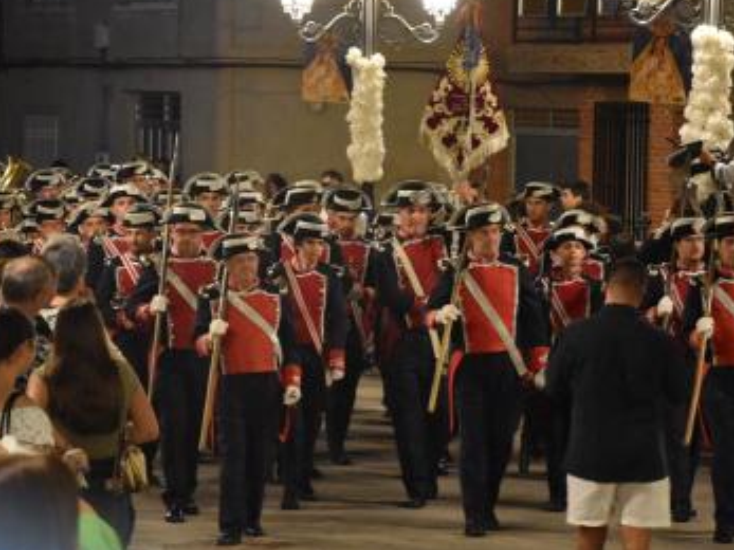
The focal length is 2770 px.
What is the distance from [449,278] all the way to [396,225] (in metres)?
3.11

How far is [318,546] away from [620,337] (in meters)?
3.93

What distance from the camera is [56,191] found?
2555 centimetres

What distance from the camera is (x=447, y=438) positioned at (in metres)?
19.9

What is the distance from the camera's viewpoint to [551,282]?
1941 centimetres

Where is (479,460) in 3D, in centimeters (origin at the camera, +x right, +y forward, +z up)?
(69, 1698, -114)

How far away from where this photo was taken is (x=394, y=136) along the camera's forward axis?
37.8 m

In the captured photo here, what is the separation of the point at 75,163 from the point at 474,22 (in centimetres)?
1609

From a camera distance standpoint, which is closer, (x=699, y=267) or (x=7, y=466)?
(x=7, y=466)

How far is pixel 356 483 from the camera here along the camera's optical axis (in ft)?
64.0

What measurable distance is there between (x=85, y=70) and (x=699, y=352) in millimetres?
24748

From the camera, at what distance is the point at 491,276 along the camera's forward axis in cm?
1776

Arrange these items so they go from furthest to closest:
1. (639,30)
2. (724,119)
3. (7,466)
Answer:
(639,30) > (724,119) > (7,466)

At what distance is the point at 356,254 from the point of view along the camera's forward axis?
20.8 meters

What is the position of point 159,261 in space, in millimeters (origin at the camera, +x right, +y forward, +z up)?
(-1379, 18443, 92)

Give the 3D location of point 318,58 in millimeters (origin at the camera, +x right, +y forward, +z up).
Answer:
(-572, 32557, 2549)

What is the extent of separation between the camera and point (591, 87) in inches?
1356

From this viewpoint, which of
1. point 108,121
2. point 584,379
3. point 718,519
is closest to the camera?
point 584,379

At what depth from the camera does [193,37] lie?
3805 cm

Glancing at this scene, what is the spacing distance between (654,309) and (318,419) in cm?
264

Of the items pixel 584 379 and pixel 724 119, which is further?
pixel 724 119

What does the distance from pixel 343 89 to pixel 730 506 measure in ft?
52.0

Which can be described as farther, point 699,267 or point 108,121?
point 108,121
